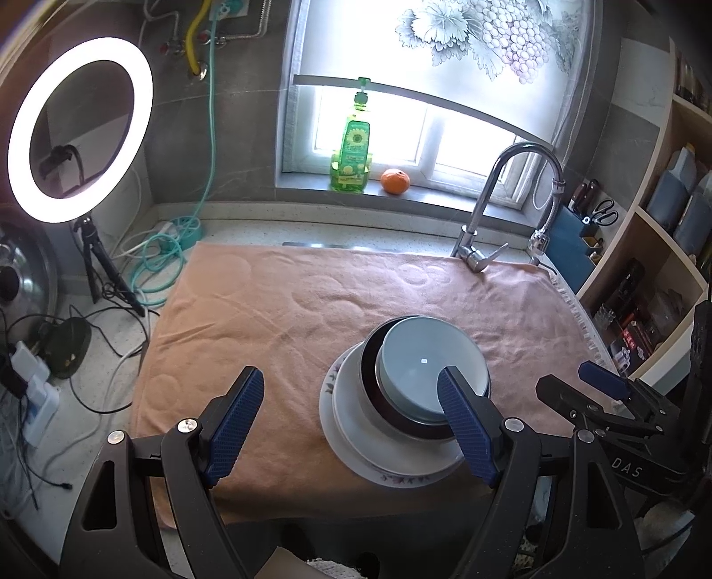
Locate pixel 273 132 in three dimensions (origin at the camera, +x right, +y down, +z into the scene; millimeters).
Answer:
(-170, -359, 507)

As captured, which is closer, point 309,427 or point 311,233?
point 309,427

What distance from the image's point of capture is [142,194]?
1.673ft

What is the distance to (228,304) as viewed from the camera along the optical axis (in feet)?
1.313

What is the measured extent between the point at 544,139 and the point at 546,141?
0.044ft

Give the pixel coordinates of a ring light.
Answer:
(75,130)

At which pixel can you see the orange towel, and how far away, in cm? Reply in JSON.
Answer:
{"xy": [289, 312], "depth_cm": 40.7}

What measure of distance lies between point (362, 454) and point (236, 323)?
0.848ft

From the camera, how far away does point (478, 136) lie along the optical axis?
68.6 centimetres

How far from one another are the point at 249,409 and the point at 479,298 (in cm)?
49.6

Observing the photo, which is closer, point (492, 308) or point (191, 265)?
point (191, 265)

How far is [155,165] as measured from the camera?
0.504 m

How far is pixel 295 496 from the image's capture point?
0.237 m

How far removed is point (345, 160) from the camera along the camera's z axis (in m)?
0.566

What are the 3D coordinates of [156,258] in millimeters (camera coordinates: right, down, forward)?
(-418, -80, 478)

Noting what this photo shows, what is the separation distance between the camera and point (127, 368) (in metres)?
0.316

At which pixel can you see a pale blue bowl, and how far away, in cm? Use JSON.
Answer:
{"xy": [426, 365], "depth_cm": 24.4}

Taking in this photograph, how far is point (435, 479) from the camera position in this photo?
0.794ft

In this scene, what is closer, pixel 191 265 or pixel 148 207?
pixel 191 265

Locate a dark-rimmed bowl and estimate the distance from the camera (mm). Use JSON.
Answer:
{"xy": [371, 356], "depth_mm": 251}

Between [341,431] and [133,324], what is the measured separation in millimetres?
408
